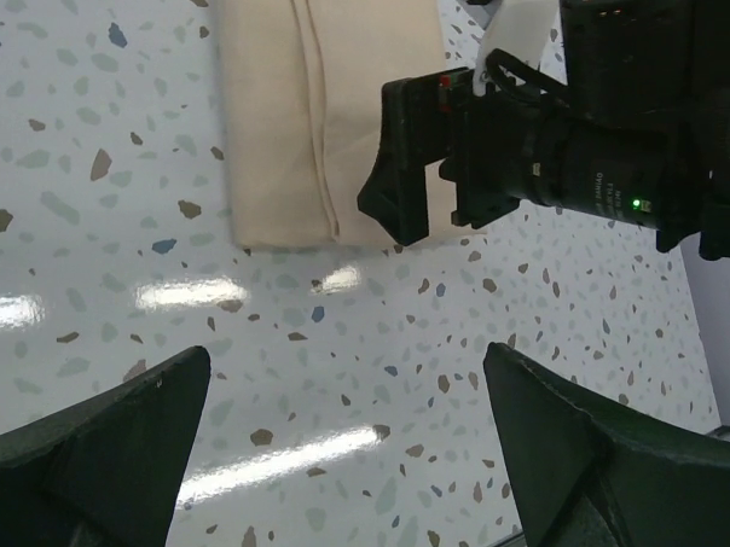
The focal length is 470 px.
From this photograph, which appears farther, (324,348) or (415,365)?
(415,365)

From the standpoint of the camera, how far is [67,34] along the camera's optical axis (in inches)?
14.88

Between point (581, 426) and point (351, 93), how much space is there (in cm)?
39.4

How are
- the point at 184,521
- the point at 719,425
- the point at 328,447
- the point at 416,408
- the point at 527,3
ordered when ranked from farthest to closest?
the point at 719,425 > the point at 416,408 > the point at 328,447 > the point at 184,521 > the point at 527,3

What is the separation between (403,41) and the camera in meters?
0.480

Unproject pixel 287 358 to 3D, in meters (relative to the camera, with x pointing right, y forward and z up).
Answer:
(-0.069, 0.418, -0.075)

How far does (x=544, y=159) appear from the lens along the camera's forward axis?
0.249 meters

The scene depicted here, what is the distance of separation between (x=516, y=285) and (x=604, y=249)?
0.620ft

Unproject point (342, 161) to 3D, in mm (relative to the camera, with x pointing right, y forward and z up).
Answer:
(-20, 424, 101)

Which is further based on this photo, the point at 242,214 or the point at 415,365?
the point at 415,365

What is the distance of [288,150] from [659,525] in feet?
1.278

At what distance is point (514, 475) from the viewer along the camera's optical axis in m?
0.120

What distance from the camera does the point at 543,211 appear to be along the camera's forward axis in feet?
2.000

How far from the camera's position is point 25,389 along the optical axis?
0.329 m

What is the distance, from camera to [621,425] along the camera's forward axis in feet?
0.266

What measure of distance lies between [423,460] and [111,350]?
300mm

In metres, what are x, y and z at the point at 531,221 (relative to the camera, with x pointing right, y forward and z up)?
(0.212, 0.595, 0.066)

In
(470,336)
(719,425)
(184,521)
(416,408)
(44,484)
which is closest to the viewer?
(44,484)

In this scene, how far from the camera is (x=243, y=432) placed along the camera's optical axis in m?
0.391

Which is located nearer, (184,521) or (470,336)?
(184,521)

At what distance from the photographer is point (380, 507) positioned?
1.429 ft

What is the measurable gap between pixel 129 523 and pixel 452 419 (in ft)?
1.404

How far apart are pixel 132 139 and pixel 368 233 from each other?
0.211 m
